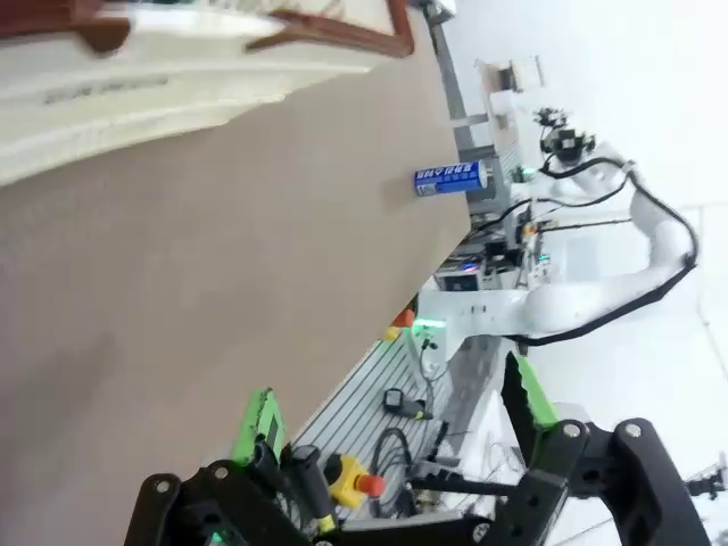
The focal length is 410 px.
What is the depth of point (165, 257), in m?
0.314
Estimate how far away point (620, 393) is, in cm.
289.8
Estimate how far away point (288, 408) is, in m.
0.435
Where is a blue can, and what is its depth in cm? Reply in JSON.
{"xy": [448, 179], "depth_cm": 73.2}
